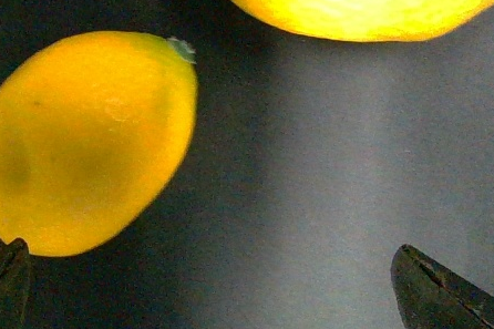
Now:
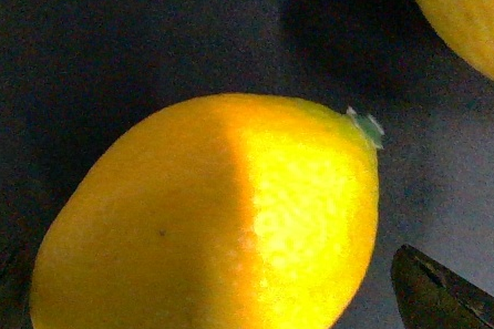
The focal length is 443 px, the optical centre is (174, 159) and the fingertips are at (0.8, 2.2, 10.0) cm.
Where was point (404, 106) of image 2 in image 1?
[223, 43]
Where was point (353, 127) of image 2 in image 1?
[171, 47]
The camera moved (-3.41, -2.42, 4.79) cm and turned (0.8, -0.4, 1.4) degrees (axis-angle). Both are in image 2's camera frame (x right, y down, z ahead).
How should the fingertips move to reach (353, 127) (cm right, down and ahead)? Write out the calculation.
Match in image 1: (171, 47)
Lens distortion: small
With the camera's turn undone = (171, 47) rotated by (-0.8, 0.4, -1.4) degrees = (171, 54)
Parallax in x = 171 - 353 = -182 px
Pixels from centre = 171 - 174 = -3 px
Depth = (focal length × move right - pixels from centre × move ahead) / parallax = (443 × (-3.41) - (-3) × 4.79) / (-182) = (-1510.63 - (-14.37)) / (-182) = -1496.26 / (-182) = 8.2 cm
Right of the camera = (x - centre x) × depth / focal length = (353 - 174) × 8.2 / 443 = 3.3 cm
Down from the camera = (y - centre y) × depth / focal length = (127 - 159) × 8.2 / 443 = -0.6 cm
Offset = (right, down, depth) - fingertips = (3.3, -0.6, 8.2) - (0.8, 2.2, 10.0) = (2.5, -2.8, -1.8) cm
Between the fingers? no
